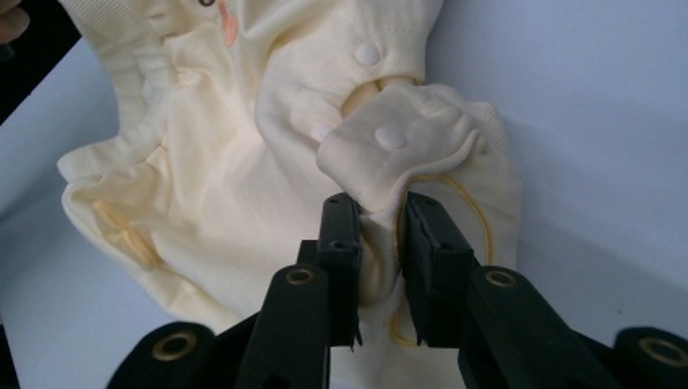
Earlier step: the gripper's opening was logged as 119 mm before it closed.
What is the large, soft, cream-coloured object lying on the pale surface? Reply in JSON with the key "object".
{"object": "garment"}
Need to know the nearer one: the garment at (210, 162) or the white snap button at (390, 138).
the white snap button
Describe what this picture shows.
A black two-jawed gripper is pinching part of a cream-coloured garment with snap fasteners, lying on a pale surface.
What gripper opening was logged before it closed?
119 mm
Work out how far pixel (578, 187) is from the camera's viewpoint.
~15.3 cm
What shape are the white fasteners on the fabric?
They are round.
